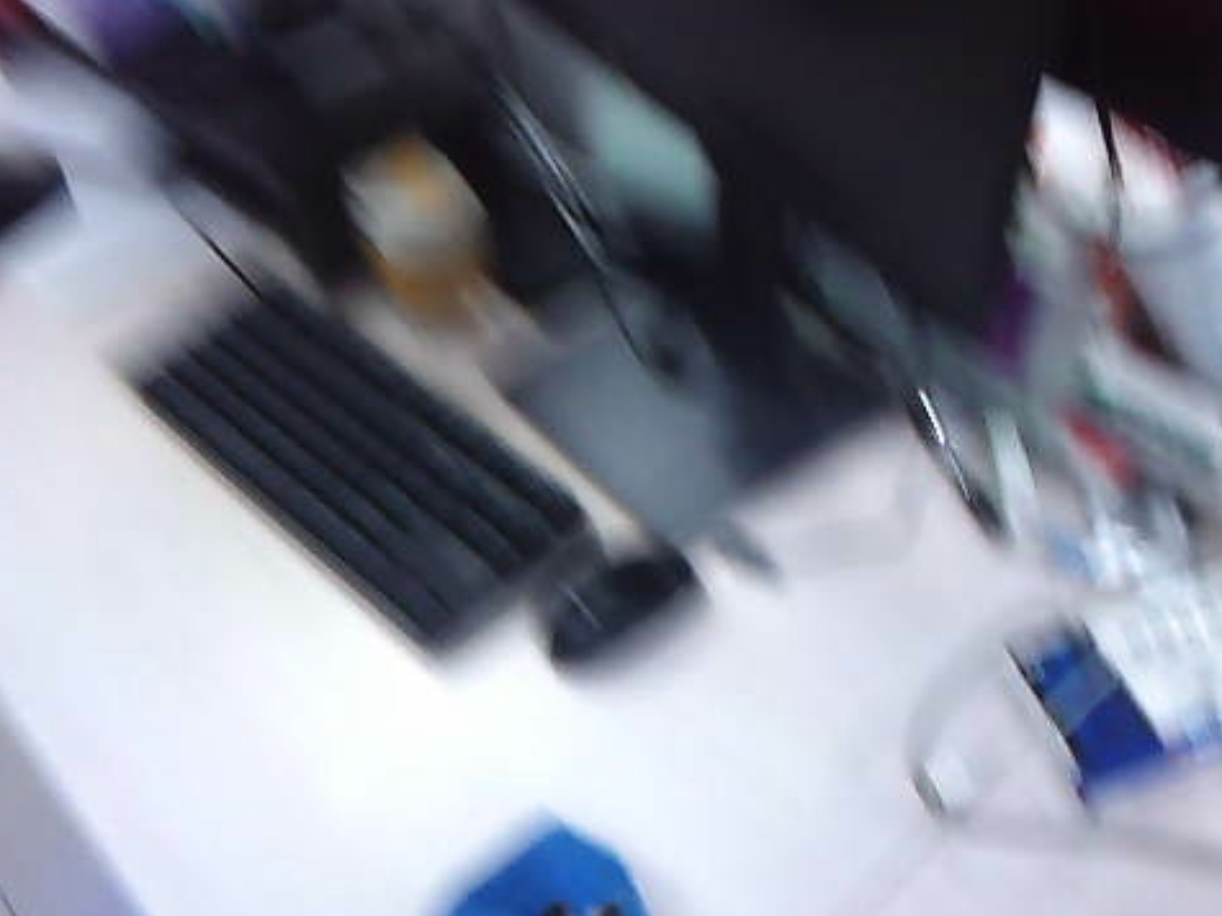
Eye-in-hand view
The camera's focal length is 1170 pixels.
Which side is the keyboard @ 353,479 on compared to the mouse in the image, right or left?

Left

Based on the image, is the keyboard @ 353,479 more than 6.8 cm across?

Yep

